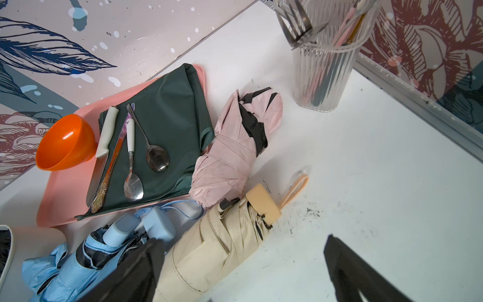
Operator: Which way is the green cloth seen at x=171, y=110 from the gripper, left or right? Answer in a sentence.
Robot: To center on the green cloth seen at x=171, y=110, the arm must translate left.
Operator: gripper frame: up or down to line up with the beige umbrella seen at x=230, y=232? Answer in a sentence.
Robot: For pointing at the beige umbrella seen at x=230, y=232, the required vertical shift in the tool frame is down.
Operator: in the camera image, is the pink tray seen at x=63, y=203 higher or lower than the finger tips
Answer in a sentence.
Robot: In the camera image, the pink tray seen at x=63, y=203 appears higher than the finger tips.
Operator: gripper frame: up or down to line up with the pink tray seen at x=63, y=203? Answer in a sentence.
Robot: In the gripper's frame, pointing straight at the pink tray seen at x=63, y=203 requires the gripper to move down.
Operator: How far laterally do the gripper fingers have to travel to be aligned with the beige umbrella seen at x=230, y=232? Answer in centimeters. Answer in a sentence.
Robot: The arm's lateral step to align the jaws with the beige umbrella seen at x=230, y=232 is 1.4 cm to the left.
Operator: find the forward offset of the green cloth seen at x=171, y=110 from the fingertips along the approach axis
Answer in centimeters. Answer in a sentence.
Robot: For the fingertips to be even with the green cloth seen at x=171, y=110, the arm must advance 27.0 cm.
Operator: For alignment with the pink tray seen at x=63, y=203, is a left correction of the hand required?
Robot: Yes.
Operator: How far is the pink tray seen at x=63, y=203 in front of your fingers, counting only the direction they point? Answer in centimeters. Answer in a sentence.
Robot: The forward distance from the fingertips along the approach axis to the pink tray seen at x=63, y=203 is 19.7 cm.
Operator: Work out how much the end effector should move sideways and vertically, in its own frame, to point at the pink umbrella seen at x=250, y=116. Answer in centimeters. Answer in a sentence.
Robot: The in-plane displacement from the gripper axis to the pink umbrella seen at x=250, y=116 amounts to 0.9 cm to the right and 2.3 cm up.
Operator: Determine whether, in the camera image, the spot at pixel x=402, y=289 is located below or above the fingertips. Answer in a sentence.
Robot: In the camera image, the spot at pixel x=402, y=289 is below the fingertips.
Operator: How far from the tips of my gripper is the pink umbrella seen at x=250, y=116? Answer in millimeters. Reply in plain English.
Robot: Straight-line range from the fingertips to the pink umbrella seen at x=250, y=116: 160 mm.
